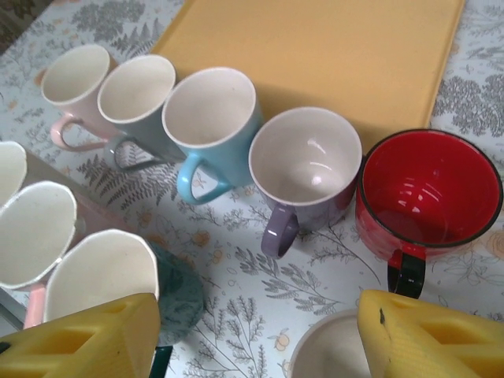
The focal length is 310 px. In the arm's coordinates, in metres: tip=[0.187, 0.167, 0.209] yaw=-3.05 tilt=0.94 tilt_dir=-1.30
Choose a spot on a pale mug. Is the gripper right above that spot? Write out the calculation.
Pale mug: at (331, 350)
Spot straight below the gripper: (309, 331)
Offset right in the picture ≈ 0.018 m
Offset up in the picture ≈ -0.014 m
Picture right, in the arm's axes = (cos(yaw), sin(yaw)) = (cos(-3.05), sin(-3.05)) = (-0.996, -0.091)
Picture up, in the arm's axes = (-sin(yaw), cos(yaw)) = (0.091, -0.996)
Move = offset right × picture right + offset up × picture up = 0.018 × (-0.996, -0.091) + (-0.014) × (0.091, -0.996) = (-0.019, 0.012) m
Goal = tip + move = (0.187, 0.167) + (-0.019, 0.012) = (0.168, 0.179) m
Length of the move = √((-0.019)² + 0.012²) = 0.022 m
Lined up (within 0.02 m)? 0.022 ≥ 0.02, so no
